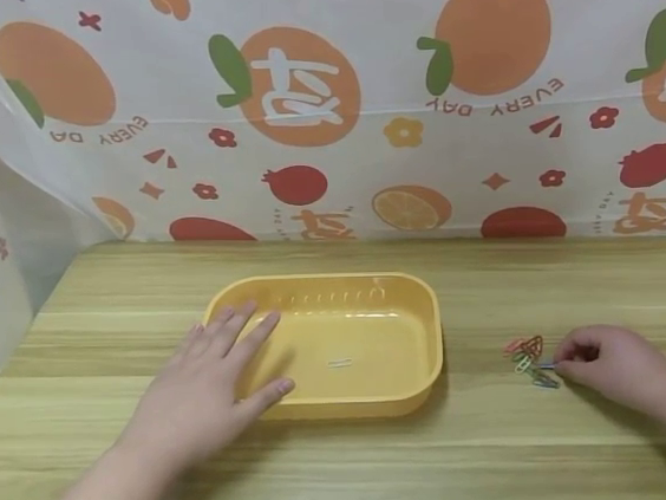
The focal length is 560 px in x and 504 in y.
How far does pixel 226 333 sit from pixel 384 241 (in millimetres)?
274

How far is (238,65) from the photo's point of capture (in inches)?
20.86

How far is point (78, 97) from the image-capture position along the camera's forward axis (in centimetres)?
59.1

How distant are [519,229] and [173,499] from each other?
0.502 m

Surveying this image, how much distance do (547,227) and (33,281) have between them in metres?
0.669

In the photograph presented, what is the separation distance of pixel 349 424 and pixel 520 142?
1.216 feet

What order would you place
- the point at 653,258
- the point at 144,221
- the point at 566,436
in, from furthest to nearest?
the point at 144,221 > the point at 653,258 > the point at 566,436

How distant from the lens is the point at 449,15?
0.466 m

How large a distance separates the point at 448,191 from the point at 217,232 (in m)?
0.315

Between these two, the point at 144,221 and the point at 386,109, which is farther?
the point at 144,221

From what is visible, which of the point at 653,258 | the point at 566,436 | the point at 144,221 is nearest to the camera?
the point at 566,436

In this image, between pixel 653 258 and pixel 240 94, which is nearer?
pixel 240 94

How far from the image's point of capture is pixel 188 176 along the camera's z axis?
2.210ft

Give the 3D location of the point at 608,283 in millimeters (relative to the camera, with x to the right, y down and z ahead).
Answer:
(342, 47, 671)

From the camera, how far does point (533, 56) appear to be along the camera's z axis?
0.496 m

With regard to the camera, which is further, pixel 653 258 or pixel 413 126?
pixel 653 258

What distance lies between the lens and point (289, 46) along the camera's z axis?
512 mm

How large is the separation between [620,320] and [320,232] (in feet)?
1.280

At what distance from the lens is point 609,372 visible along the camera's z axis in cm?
51.2

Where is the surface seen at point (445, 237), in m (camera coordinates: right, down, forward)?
(0.155, -0.018, 0.758)

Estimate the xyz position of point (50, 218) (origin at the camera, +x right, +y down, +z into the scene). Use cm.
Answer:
(-34.8, -4.7, 74.2)

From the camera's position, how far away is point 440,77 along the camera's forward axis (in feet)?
1.709

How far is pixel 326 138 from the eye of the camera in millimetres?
604
